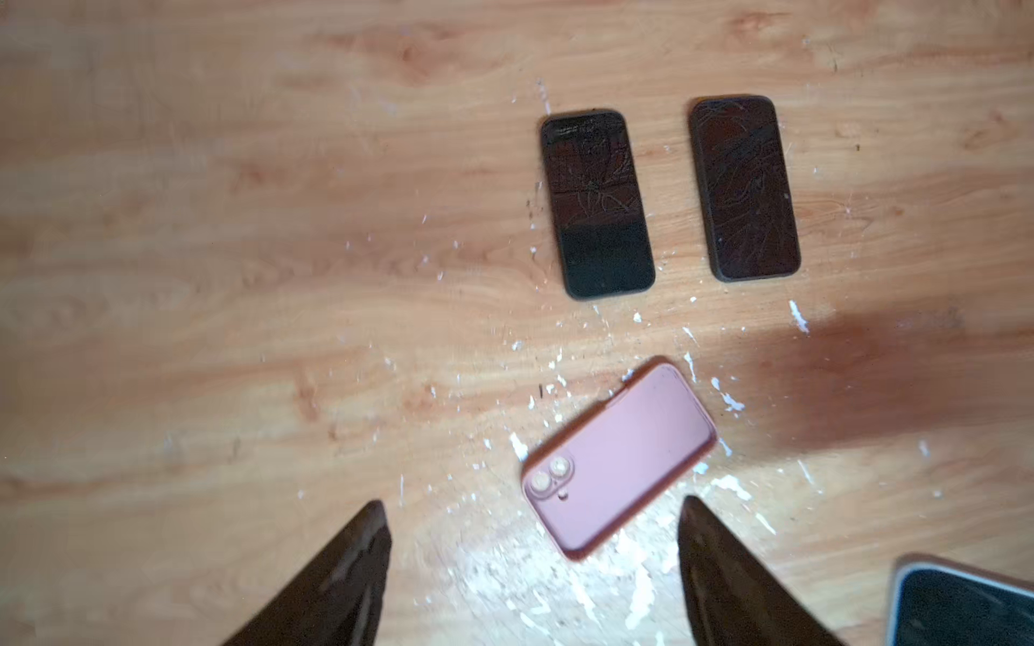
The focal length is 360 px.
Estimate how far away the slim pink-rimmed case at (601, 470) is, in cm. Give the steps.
Actual size ≈ 15.3 cm
Opposite edges: (540, 520), (695, 396)
Size in pixels = √((695 - 540)² + (520 - 396)²) = 198 px
Depth = focal length · actual size / size in pixels = 360 · 15.3 / 198 = 27.8 cm
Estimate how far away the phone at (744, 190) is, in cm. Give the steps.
Actual size ≈ 15.2 cm
Opposite edges: (729, 96), (758, 278)
Size in pixels = √((758 - 729)² + (278 - 96)²) = 184 px
Depth = focal length · actual size / size in pixels = 360 · 15.2 / 184 = 29.7 cm
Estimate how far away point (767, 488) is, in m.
0.289
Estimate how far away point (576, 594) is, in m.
0.272
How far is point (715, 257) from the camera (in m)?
0.303
